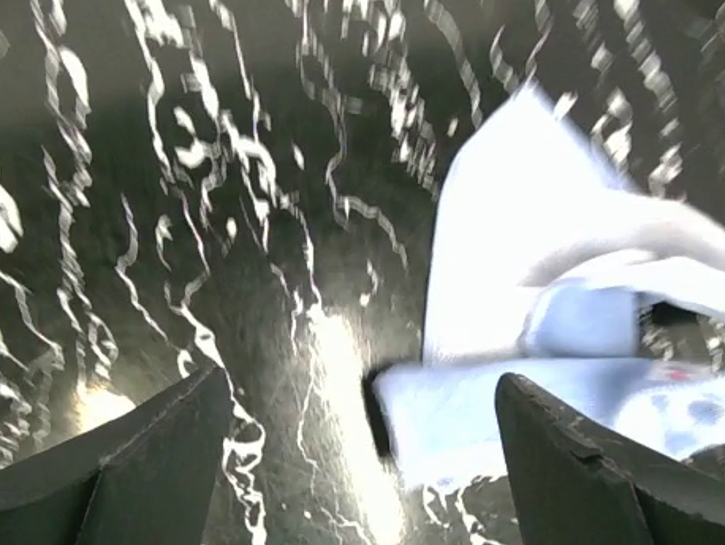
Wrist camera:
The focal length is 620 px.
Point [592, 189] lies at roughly 42 cm from the camera.
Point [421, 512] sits 37 cm from the camera.
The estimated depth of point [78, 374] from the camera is 34 cm.
